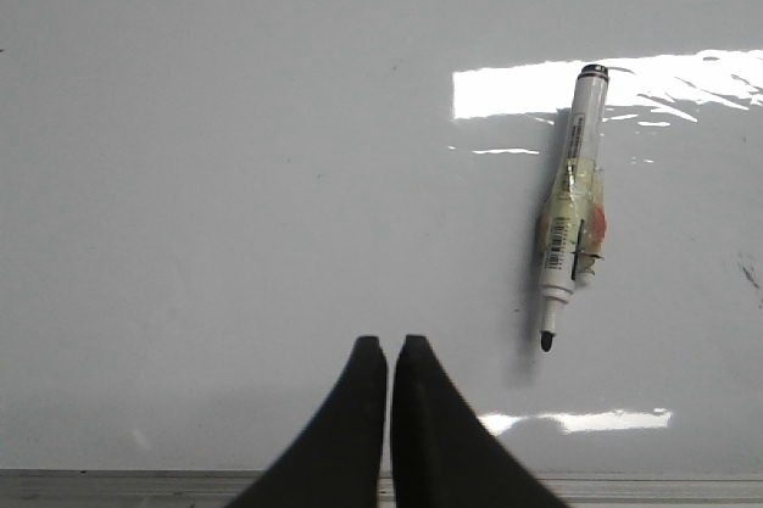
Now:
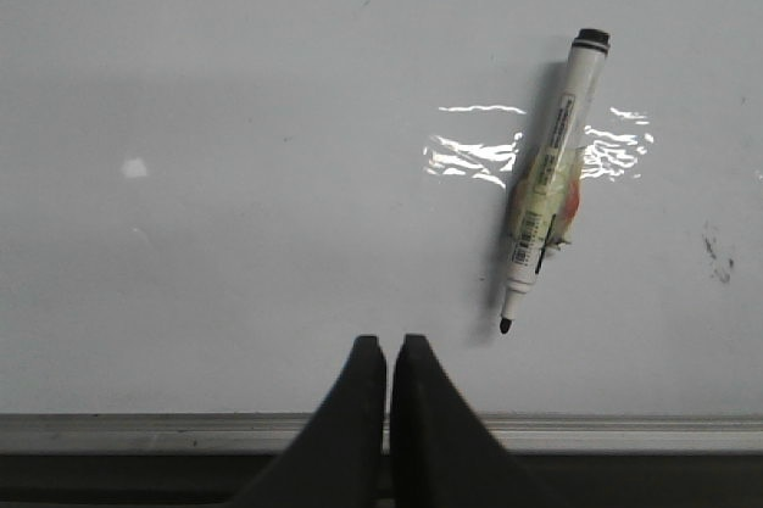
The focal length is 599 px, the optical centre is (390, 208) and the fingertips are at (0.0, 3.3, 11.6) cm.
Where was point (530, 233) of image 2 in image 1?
[560, 236]
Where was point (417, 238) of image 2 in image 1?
[446, 266]
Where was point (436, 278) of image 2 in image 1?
[468, 308]
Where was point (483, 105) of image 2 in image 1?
[503, 148]
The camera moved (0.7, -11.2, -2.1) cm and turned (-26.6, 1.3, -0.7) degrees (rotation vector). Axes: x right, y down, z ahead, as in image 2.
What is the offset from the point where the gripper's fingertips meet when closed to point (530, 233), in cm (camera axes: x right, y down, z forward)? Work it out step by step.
Same point in image 1: (560, 236)
Lens distortion: small
Without the rotation = (560, 236) rotated by (26.6, -1.3, 0.7) degrees = (561, -55)
Parallax in y = -55 − 233 = -288 px
Pixels from centre = -55 − 208 = -263 px
Depth = (focal length × move down − pixels from centre × move ahead) ÷ parallax = (599 × (-11.2) − (-263) × (-2.1)) ÷ (-288) = (-6708.8 − 552.3) ÷ (-288) = -7261.1 ÷ (-288) = 25.2 cm
Right of the camera = (x − centre x) × depth ÷ focal length = (530 − 390) × 25.2 ÷ 599 = 5.9 cm
Down from the camera = (y − centre y) × depth ÷ focal length = (233 − 208) × 25.2 ÷ 599 = 1.1 cm
From the fingertips = (right, down, depth) − fingertips = (5.9, 1.1, 25.2) − (0.0, 3.3, 11.6) = (5.9, -2.2, 13.6) cm
Is that point where the fingertips would close? no
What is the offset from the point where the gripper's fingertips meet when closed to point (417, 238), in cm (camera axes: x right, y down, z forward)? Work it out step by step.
Same point in image 1: (446, 266)
Lens distortion: small
Without the rotation = (446, 266) rotated by (26.6, -1.3, 0.7) degrees = (436, -22)
Parallax in y = -22 − 238 = -260 px
Pixels from centre = -22 − 208 = -230 px
Depth = (focal length × move down − pixels from centre × move ahead) ÷ parallax = (599 × (-11.2) − (-230) × (-2.1)) ÷ (-260) = (-6708.8 − 483) ÷ (-260) = -7191.8 ÷ (-260) = 27.7 cm
Right of the camera = (x − centre x) × depth ÷ focal length = (417 − 390) × 27.7 ÷ 599 = 1.2 cm
Down from the camera = (y − centre y) × depth ÷ focal length = (238 − 208) × 27.7 ÷ 599 = 1.4 cm
From the fingertips = (right, down, depth) − fingertips = (1.2, 1.4, 27.7) − (0.0, 3.3, 11.6) = (1.2, -1.9, 16.1) cm
Is that point where the fingertips would close? no
